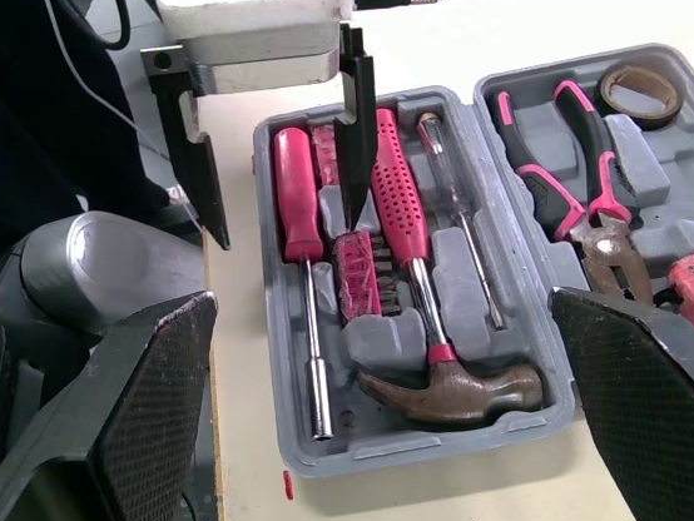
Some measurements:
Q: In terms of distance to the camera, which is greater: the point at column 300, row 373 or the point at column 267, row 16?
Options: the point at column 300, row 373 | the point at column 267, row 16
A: the point at column 300, row 373
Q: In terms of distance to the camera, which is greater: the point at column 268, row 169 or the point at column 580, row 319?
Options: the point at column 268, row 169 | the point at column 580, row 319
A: the point at column 268, row 169
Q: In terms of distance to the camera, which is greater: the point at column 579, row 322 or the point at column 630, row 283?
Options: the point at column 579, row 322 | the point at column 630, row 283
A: the point at column 630, row 283
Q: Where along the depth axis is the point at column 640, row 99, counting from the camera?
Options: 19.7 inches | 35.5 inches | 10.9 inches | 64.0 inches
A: 10.9 inches
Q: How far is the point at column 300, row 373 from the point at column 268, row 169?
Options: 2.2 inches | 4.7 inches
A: 4.7 inches
